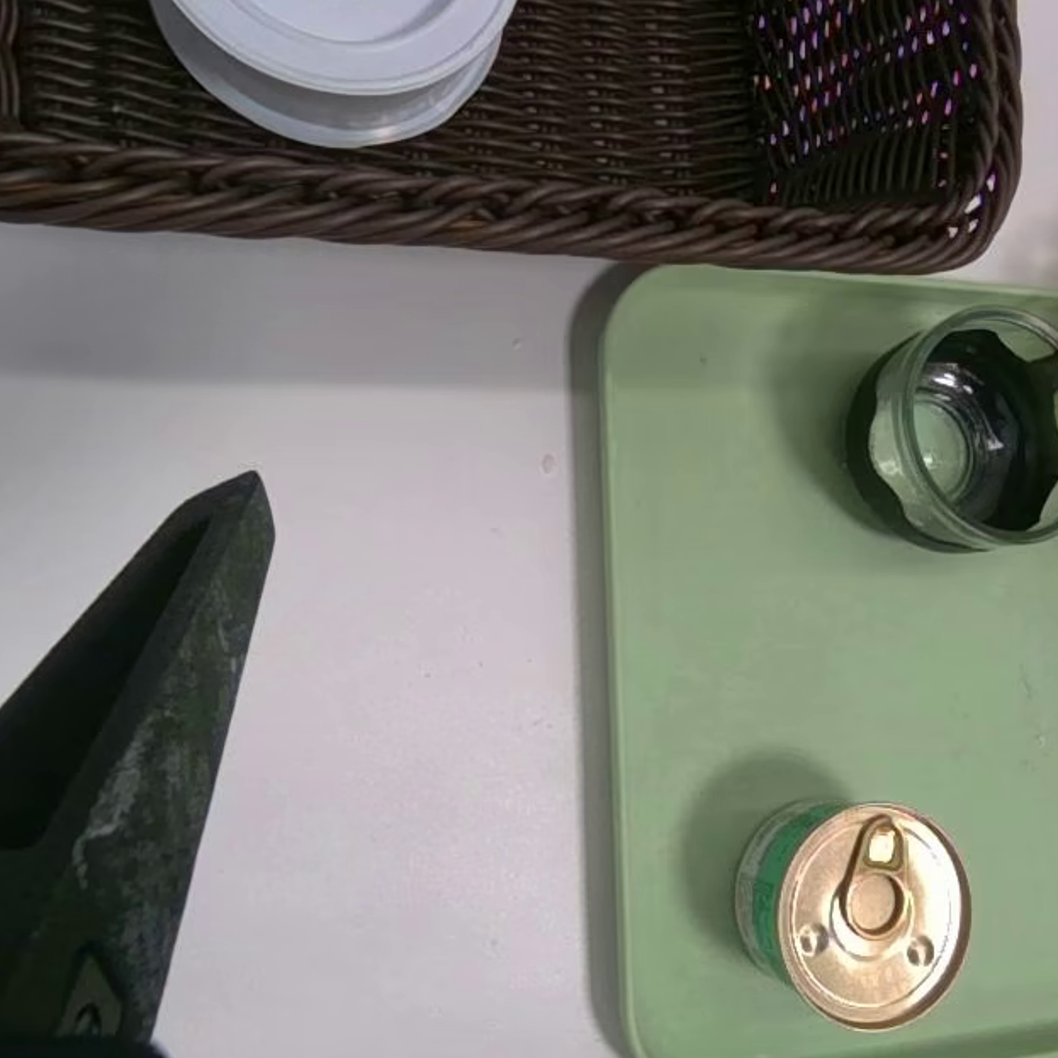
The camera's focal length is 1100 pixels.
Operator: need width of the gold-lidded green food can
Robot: About 7.0 cm
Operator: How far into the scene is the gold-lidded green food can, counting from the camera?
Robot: About 32.3 cm
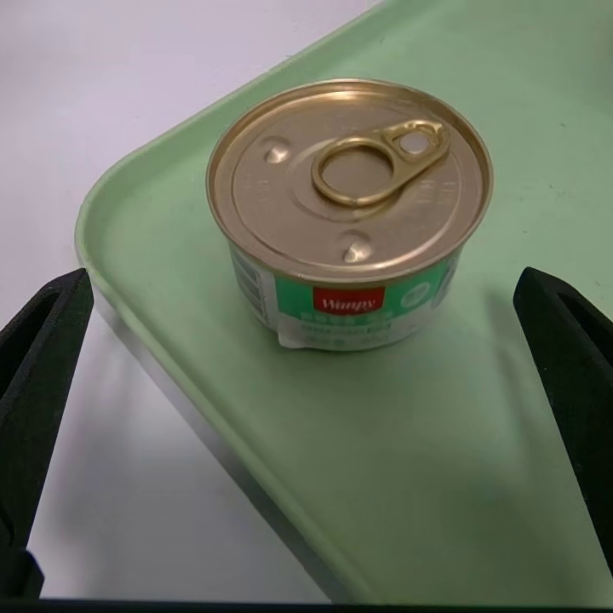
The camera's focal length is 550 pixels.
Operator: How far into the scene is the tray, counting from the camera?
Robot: About 13.0 cm
